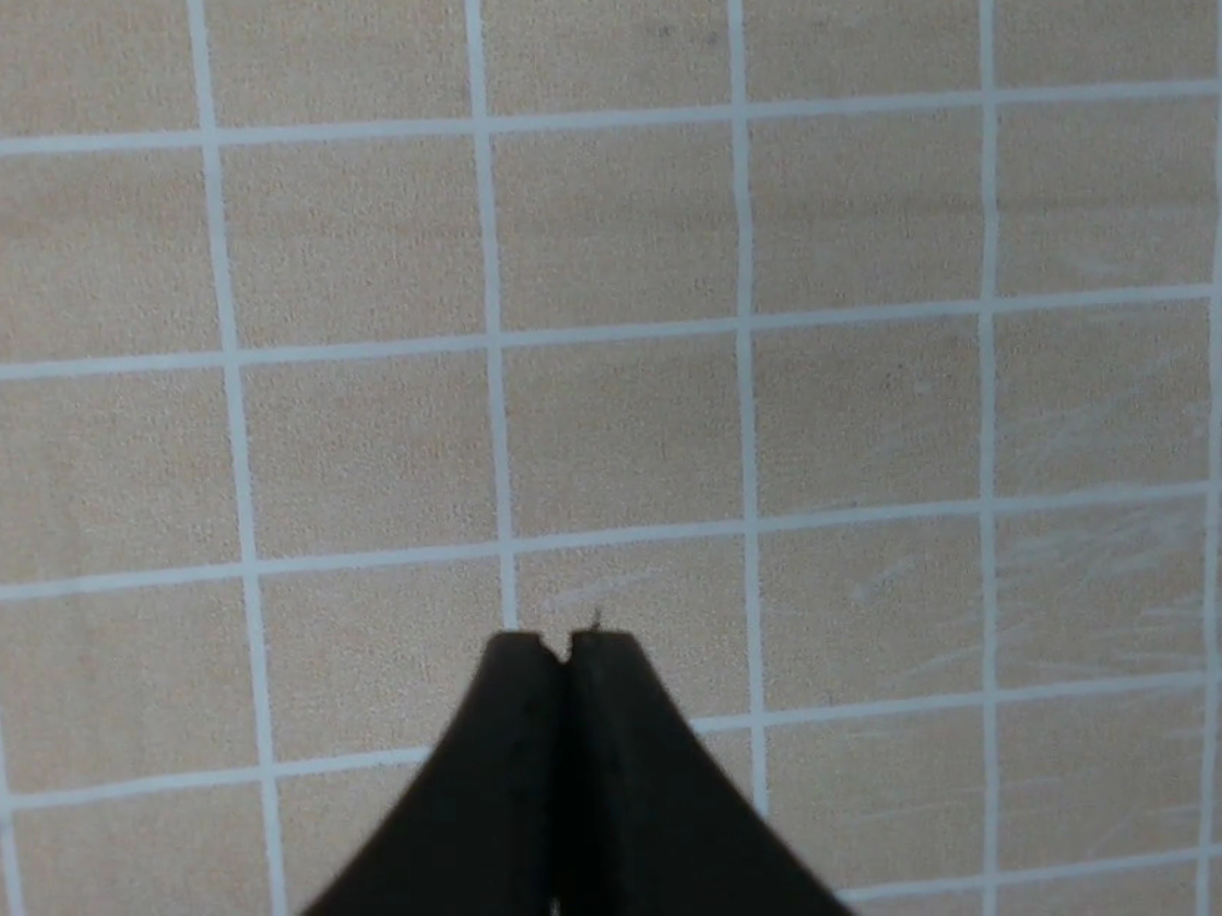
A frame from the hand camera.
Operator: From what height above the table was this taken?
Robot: The camera is at 238 mm.
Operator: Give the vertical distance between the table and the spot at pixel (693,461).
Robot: Its height is 0 mm.
